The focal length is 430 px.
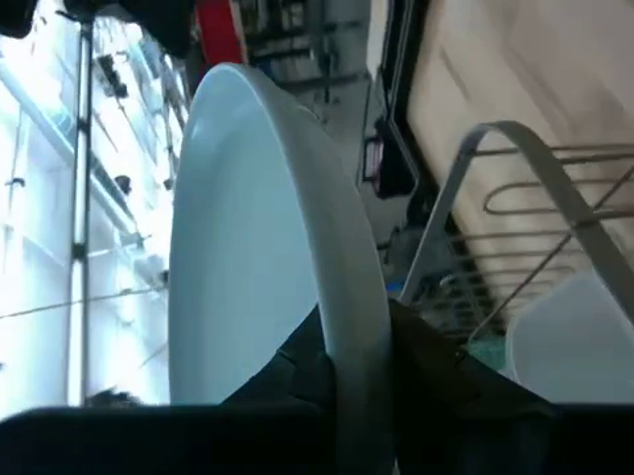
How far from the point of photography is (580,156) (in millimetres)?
311

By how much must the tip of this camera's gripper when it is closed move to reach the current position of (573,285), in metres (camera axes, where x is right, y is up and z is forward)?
(0.070, 0.005, 0.024)

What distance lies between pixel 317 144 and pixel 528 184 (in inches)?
13.18

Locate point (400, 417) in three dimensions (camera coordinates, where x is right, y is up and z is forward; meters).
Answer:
(0.015, -0.033, 0.078)

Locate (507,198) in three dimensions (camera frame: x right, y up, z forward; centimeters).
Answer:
(18.7, 3.8, 41.6)

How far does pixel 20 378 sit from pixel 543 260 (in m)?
2.990

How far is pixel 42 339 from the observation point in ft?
8.951

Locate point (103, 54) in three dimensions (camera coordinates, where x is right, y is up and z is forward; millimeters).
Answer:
(-2135, 1830, 4278)

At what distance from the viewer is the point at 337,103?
429.9 cm

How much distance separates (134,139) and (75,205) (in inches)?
49.97

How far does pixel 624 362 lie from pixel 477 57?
0.364 metres

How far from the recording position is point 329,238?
0.268 ft

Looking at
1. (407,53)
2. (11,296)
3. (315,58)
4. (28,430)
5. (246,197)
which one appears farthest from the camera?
(315,58)

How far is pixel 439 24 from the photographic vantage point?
1.556 feet

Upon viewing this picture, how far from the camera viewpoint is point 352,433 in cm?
7.3

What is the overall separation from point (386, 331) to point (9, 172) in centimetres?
363.7

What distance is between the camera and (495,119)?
0.408 m

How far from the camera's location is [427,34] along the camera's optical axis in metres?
0.508

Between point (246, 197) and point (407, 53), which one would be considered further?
point (407, 53)

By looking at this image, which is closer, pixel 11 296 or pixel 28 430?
pixel 28 430

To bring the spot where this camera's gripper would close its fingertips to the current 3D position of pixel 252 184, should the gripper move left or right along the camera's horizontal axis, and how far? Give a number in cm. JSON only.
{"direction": "left", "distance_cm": 3.7}

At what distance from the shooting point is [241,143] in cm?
16.9

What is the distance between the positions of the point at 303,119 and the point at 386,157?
2.219 metres

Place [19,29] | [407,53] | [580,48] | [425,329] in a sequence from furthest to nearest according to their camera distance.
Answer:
[407,53]
[580,48]
[19,29]
[425,329]

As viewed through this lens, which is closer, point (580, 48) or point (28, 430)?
point (28, 430)

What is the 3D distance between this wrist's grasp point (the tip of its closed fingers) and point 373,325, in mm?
30

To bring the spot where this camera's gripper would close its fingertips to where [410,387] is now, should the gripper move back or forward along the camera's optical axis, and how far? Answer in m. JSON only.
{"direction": "back", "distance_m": 0.037}
